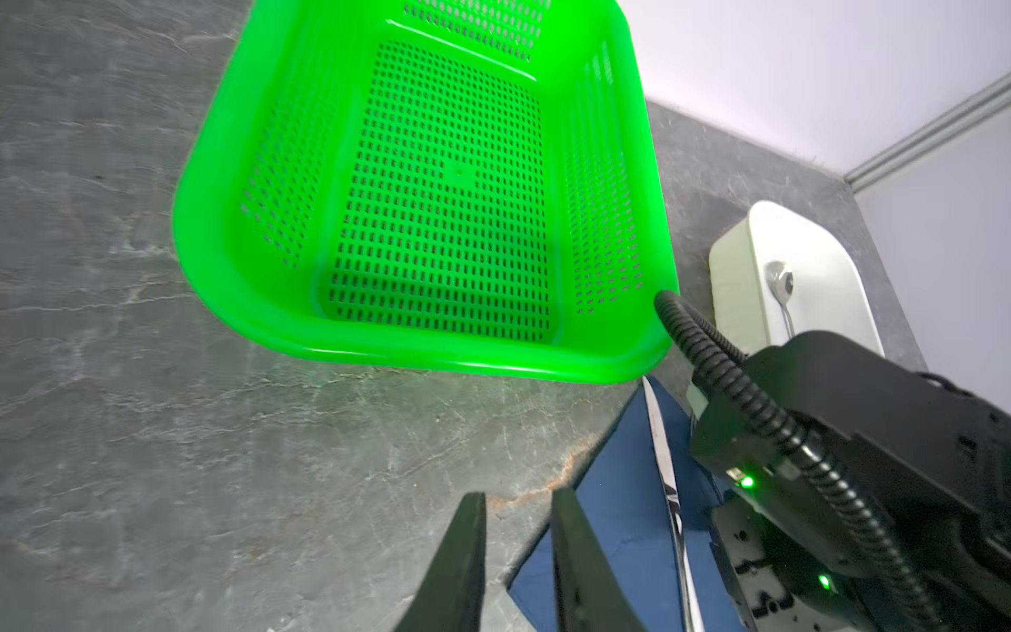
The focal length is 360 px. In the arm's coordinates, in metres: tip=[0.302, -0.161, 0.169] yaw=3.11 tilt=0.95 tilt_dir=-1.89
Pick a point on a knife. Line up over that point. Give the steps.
Knife: at (690, 600)
Going straight down, the gripper lands at: (417, 499)
Error right in the image: about 0.203 m
Error up in the image: about -0.067 m
Image right, in the arm's axes = (cos(yaw), sin(yaw)) = (cos(3.11), sin(3.11)) = (-1.000, 0.032)
Image up, in the arm's axes = (-sin(yaw), cos(yaw)) = (-0.032, -1.000)
Move = error right * image right + error up * image up = 0.203 * (-1.000, 0.032) + (-0.067) * (-0.032, -1.000) = (-0.201, 0.073) m
New position = tip + move = (0.302, -0.161) + (-0.201, 0.073) = (0.101, -0.088) m
Length of the move = sqrt((-0.201)^2 + 0.073^2) = 0.214 m
Already lined up (within 0.02 m)? 0.214 >= 0.02, so no
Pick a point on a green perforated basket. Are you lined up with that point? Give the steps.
Green perforated basket: at (419, 216)
Going straight down, the gripper lands at: (417, 499)
Error right in the image: about -0.019 m
Error up in the image: about 0.195 m
Image right, in the arm's axes = (cos(yaw), sin(yaw)) = (cos(3.11), sin(3.11)) = (-1.000, 0.032)
Image up, in the arm's axes = (-sin(yaw), cos(yaw)) = (-0.032, -1.000)
Move = error right * image right + error up * image up = -0.019 * (-1.000, 0.032) + 0.195 * (-0.032, -1.000) = (0.013, -0.196) m
New position = tip + move = (0.302, -0.161) + (0.013, -0.196) = (0.315, -0.357) m
Length of the move = sqrt(0.013^2 + (-0.196)^2) = 0.196 m
Lined up (within 0.02 m)? 0.196 >= 0.02, so no
